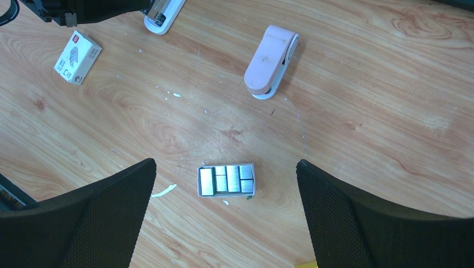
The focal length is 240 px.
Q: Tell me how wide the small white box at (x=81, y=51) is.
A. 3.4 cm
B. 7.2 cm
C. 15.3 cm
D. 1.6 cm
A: A
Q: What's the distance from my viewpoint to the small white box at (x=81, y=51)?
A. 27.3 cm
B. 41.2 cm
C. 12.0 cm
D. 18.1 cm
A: A
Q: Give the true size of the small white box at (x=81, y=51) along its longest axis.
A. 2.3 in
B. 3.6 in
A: A
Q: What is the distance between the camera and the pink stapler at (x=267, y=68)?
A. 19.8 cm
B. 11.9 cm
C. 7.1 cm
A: A
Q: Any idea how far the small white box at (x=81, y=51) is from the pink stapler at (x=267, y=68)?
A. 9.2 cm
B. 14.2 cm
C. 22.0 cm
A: C
